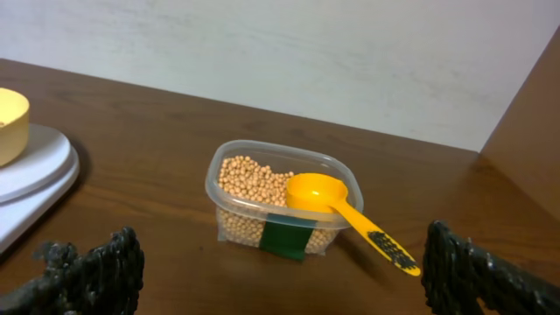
The yellow bowl at pixel (14, 103): left or right of the hand?
[a] left
[b] right
-> [a]
Would a 10 cm advance of the TCP along its approach vector fall short of the yellow scoop at pixel (318, 192)?
[a] Yes
[b] No
-> [a]
How should I move, left or right, to get my gripper in line with the yellow scoop at pixel (318, 192)?
[a] left
[b] right
-> [b]
how far forward along the gripper's pointing direction is the yellow bowl at pixel (14, 103) relative to the finger tips
[a] 13 cm
[b] 21 cm
[c] 32 cm
[d] 9 cm
-> [b]
